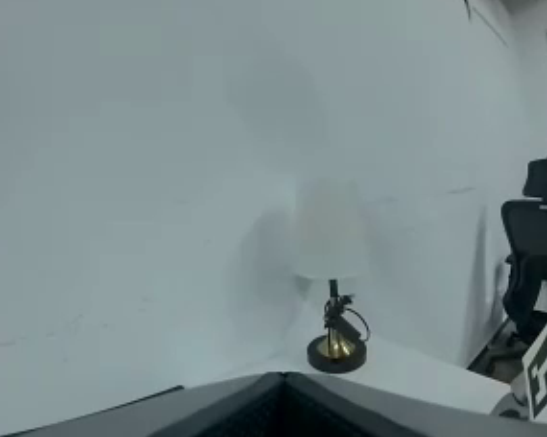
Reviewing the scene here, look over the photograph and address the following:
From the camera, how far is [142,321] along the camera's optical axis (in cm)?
47.3

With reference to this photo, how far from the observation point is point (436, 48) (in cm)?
101.5

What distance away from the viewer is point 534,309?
1090 millimetres

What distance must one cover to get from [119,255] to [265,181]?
1.037 ft

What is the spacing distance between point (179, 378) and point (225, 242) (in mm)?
286

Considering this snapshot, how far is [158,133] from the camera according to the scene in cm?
48.3

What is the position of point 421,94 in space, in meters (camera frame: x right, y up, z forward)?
(0.526, 0.450, 0.933)

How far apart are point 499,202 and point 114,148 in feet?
6.132

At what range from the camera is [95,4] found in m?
0.405

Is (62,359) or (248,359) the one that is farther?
(248,359)

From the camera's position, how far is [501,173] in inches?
57.35

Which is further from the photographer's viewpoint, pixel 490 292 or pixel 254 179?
pixel 490 292

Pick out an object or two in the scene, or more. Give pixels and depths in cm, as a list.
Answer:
- lamp (336,334): 56.5 cm

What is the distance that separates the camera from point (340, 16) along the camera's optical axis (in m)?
0.715

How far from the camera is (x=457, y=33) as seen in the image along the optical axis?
1.149 meters

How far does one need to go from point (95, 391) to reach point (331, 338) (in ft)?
1.543

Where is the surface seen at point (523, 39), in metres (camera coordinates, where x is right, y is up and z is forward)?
(2.305, 1.715, 1.956)

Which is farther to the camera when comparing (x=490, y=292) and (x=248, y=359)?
(x=490, y=292)
